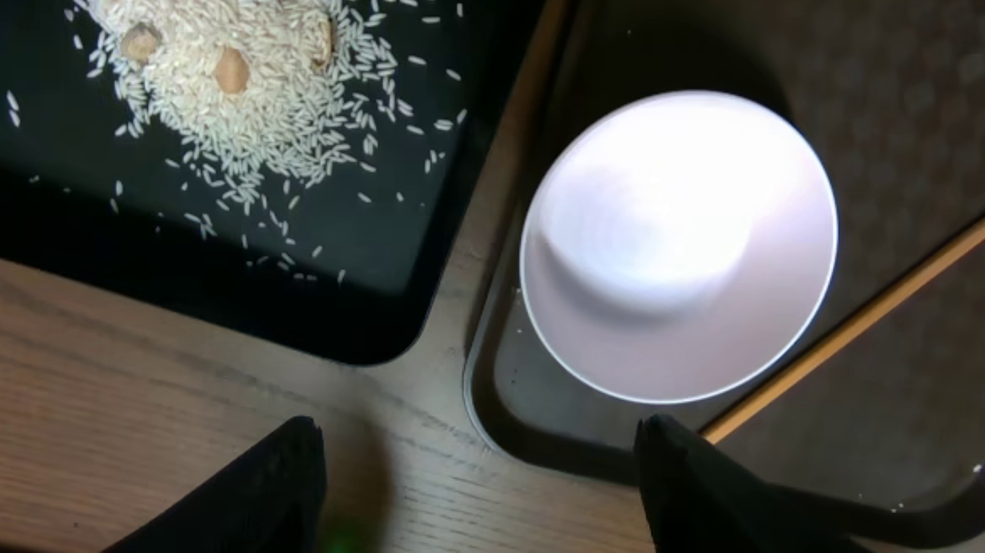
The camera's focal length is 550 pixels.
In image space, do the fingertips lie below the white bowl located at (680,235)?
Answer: yes
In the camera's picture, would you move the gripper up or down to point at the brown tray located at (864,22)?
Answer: up
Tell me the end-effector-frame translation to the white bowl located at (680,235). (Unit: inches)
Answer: right 3.6, down 1.1, forward 5.9
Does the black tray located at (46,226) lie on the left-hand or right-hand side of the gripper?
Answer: left
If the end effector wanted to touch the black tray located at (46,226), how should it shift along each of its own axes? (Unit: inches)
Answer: left 7.3, down 0.8, forward 5.6
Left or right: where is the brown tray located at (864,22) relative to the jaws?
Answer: right
